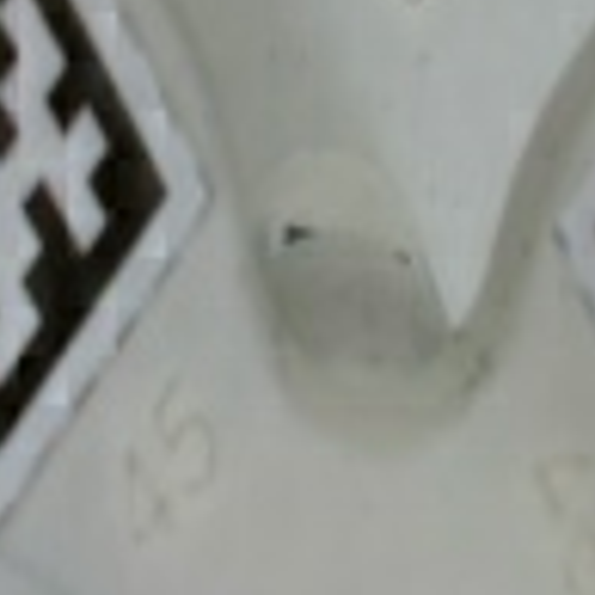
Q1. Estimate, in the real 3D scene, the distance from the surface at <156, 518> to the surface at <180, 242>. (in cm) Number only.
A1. 1.4

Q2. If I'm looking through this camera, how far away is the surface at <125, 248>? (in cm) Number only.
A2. 7.8

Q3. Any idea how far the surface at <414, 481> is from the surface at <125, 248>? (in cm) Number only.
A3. 2.6

